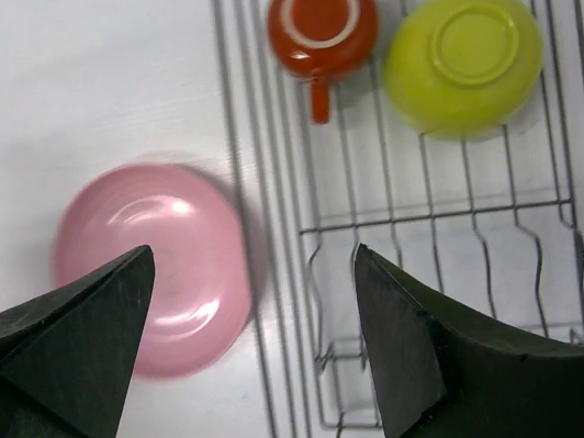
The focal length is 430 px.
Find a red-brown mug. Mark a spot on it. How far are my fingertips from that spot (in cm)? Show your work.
Where the fingertips would meet: at (252, 257), depth ≈ 14.9 cm
Red-brown mug: at (323, 18), depth ≈ 29.5 cm
Ahead = object depth - fingertip depth = 29.5 - 14.9 = 14.6 cm
Right of the fingertips ≈ 4.3 cm
Down from the fingertips ≈ -14.6 cm
Straight-line distance = √(ahead² + right² + down²) = √(14.6² + 4.3² + (-14.6)²) = 21.1 cm
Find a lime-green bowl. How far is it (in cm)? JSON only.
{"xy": [462, 58], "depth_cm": 28.1}
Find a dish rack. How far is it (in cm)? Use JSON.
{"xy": [435, 217], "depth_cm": 36.1}
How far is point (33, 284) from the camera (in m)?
0.449
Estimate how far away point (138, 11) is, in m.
0.412
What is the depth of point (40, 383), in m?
0.079
